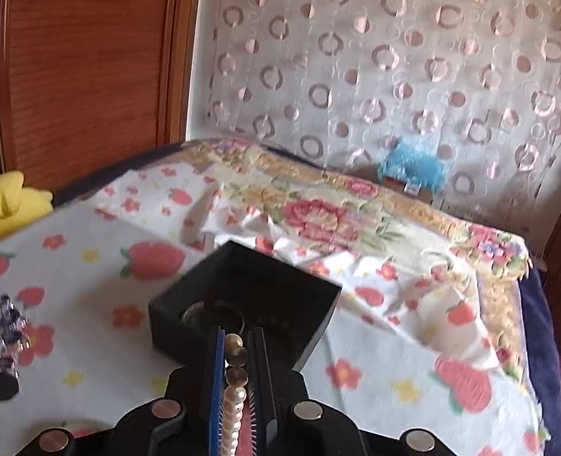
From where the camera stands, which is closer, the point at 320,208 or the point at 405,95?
the point at 320,208

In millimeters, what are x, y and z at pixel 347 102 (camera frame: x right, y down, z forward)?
(400, -724, 1980)

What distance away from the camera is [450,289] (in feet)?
2.688

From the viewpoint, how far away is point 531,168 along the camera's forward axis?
1.657 meters

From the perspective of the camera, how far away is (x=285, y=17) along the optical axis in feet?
6.151

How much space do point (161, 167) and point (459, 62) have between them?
1625 millimetres

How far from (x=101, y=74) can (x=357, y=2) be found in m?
1.456

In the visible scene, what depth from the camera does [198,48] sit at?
213.3 cm

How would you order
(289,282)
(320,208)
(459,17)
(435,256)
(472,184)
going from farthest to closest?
(472,184)
(459,17)
(320,208)
(435,256)
(289,282)

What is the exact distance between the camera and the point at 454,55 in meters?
1.641

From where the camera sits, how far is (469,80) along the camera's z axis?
1.665 m

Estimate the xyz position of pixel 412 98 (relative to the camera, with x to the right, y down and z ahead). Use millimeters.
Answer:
(753, -725, 1850)

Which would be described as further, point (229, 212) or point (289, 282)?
point (229, 212)

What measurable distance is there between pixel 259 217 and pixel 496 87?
1.546m

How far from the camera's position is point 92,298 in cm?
33.7

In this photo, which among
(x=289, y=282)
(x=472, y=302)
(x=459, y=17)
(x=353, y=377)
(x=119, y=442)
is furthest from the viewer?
(x=459, y=17)

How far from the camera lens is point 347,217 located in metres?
1.224

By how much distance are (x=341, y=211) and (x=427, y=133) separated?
1.037 metres

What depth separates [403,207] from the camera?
1320 millimetres

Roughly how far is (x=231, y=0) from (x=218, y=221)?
169.2 cm

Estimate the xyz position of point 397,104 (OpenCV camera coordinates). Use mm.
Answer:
(674, -697, 1892)

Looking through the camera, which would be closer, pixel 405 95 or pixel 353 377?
pixel 353 377

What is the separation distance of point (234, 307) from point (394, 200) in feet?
3.713
